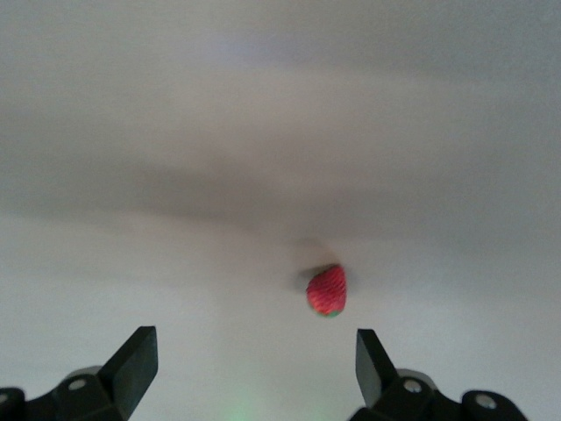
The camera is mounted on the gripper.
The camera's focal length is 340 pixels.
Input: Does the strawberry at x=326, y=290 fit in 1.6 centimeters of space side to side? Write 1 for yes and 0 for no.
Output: 0
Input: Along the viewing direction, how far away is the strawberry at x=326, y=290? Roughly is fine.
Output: 0.25 meters
